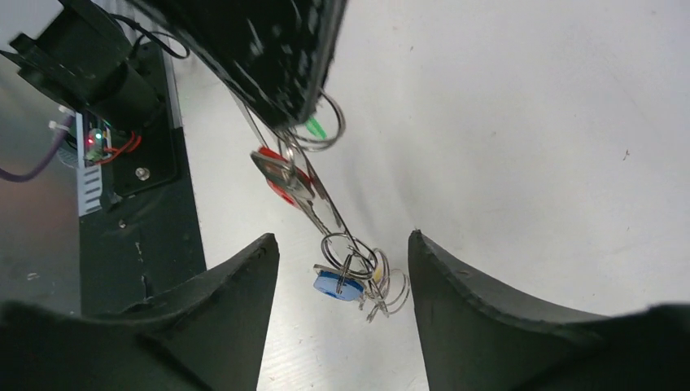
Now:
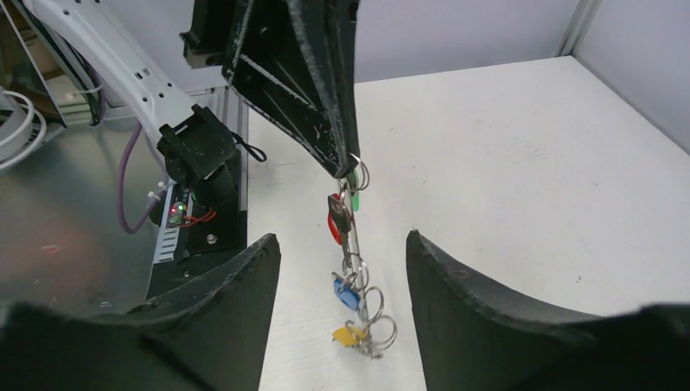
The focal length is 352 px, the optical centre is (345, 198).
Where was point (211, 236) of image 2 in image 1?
[140, 170]
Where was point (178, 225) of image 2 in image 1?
[98, 161]
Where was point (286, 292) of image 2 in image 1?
[248, 228]
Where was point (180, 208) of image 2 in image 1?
[98, 137]
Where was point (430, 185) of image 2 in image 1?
[420, 53]
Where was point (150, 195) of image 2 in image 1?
[51, 126]
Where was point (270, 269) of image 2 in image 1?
on the gripper
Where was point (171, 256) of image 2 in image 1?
[98, 203]
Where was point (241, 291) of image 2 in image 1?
on the gripper
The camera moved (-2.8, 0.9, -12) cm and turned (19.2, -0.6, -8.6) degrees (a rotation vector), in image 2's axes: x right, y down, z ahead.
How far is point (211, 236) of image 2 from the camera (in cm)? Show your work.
In image 1: (140, 170)
Lens distortion: small
With the camera's turn undone = (140, 170) rotated by (-19.2, 0.6, 8.6) degrees = (139, 258)
Parallax in x = 139 - 211 = -72 px
Pixels from centre = 139 - 345 = -206 px
Depth = (focal length · move right - pixels from centre · move ahead) / parallax = (352 · (-2.8) - (-206) · (-12)) / (-72) = (-985.6 - 2472) / (-72) = -3457.6 / (-72) = 48.0 cm
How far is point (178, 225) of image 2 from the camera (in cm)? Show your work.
In image 1: (98, 161)
Lens distortion: small
With the camera's turn undone = (98, 161) rotated by (-19.2, 0.6, 8.6) degrees = (102, 243)
Parallax in x = 102 - 178 = -76 px
Pixels from centre = 102 - 345 = -243 px
Depth = (focal length · move right - pixels from centre · move ahead) / parallax = (352 · (-2.8) - (-243) · (-12)) / (-76) = (-985.6 - 2916) / (-76) = -3901.6 / (-76) = 51.3 cm
